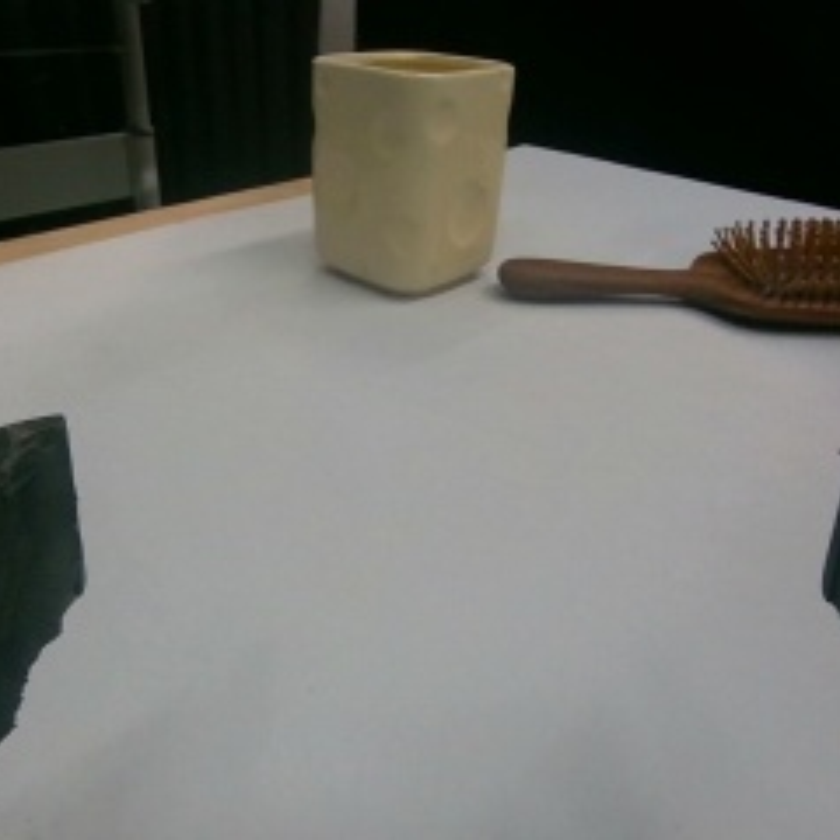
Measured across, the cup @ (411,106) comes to 9.9 cm.
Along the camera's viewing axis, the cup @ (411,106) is 34.6 cm out.
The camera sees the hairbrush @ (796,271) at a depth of 38.5 cm.
